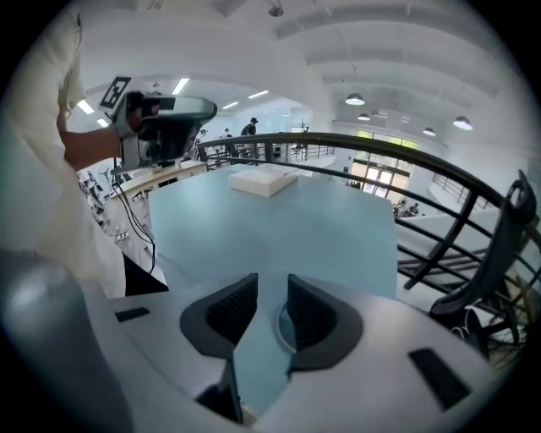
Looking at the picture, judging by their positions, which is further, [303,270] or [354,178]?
[354,178]

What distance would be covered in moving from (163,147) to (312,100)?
17.766ft

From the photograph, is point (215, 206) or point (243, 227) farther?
point (215, 206)

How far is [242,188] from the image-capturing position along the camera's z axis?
577 millimetres

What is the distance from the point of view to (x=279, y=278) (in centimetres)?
23.9

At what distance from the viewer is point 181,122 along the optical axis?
0.471ft

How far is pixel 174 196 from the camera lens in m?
0.58

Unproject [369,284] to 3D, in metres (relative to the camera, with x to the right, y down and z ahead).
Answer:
(0.208, 0.150, 0.211)

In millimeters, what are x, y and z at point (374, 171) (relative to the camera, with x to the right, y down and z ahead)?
(5735, -2380, 5791)

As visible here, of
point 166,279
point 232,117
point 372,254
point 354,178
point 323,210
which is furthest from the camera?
point 232,117

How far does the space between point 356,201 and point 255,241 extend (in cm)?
46.8

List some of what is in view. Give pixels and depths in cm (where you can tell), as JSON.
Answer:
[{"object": "dark railing", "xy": [397, 152]}, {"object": "box", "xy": [264, 179], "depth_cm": 53.0}]

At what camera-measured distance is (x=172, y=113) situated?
12.0 centimetres

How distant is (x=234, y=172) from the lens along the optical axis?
0.89m

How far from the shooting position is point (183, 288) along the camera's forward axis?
20.6cm

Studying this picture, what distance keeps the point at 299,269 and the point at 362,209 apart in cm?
38.4

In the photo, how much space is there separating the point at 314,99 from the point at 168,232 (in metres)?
5.67

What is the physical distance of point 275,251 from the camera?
0.976 feet
